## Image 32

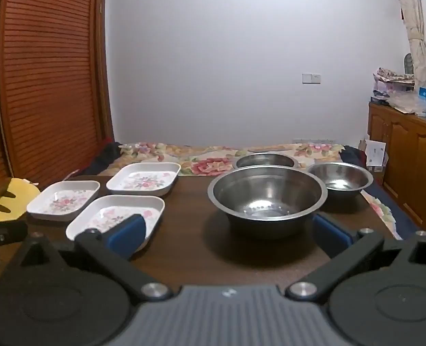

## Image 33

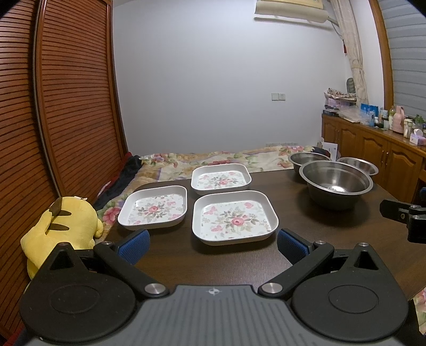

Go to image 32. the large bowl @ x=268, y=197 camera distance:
0.43 m
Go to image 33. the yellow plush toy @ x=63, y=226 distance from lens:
0.56 m
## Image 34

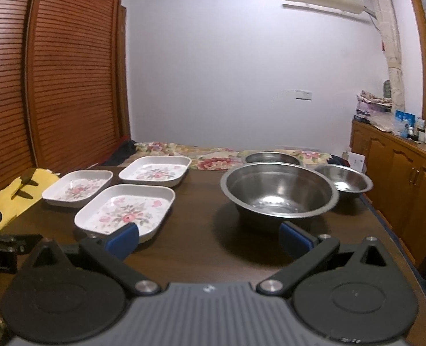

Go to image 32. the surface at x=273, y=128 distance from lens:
2.25 m
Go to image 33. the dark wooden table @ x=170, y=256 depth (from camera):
0.30 m
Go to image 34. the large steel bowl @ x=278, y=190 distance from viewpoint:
0.37 m
